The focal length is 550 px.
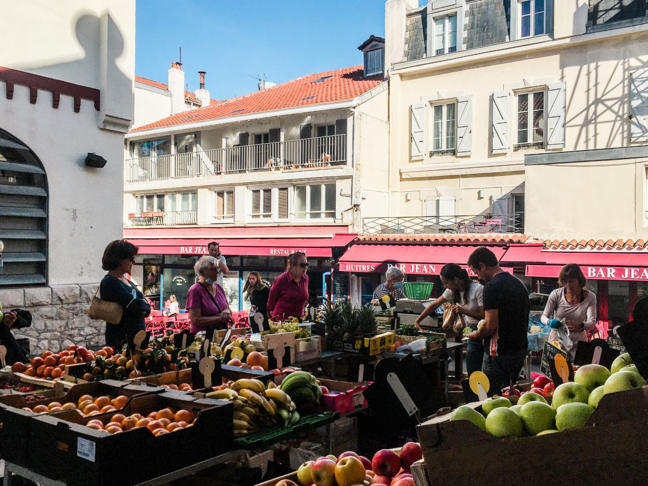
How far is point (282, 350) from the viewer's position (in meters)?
4.09

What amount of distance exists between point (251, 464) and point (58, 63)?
21.3 ft

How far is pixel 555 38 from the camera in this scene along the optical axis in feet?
51.9

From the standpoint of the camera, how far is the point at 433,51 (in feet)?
59.8

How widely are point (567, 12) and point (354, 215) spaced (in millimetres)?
8650

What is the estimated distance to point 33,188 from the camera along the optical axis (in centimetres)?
713

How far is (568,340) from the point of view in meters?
5.60

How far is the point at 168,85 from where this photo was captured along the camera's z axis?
29.5 meters

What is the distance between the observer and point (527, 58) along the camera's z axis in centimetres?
1649

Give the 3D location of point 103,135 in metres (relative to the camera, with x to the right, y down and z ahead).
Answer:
(-3.17, -1.55, 7.90)

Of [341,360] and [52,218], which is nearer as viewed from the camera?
[341,360]

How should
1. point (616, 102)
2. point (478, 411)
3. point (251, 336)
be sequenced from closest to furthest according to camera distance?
point (478, 411) < point (251, 336) < point (616, 102)

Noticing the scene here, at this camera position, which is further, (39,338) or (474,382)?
(39,338)

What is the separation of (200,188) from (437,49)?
10.5 metres

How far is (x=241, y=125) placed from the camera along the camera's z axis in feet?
71.6

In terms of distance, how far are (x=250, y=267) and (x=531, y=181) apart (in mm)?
10453

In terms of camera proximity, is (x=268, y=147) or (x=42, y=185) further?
(x=268, y=147)

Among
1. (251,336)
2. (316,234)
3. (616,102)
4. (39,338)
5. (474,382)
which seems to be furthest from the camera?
(316,234)

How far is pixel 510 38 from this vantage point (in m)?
16.7

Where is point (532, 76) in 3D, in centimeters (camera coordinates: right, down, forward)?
(629, -501, 1641)

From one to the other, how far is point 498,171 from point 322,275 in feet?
22.1

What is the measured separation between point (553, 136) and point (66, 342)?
1398 centimetres

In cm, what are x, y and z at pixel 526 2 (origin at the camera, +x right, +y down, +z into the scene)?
(615, -730, 1652)
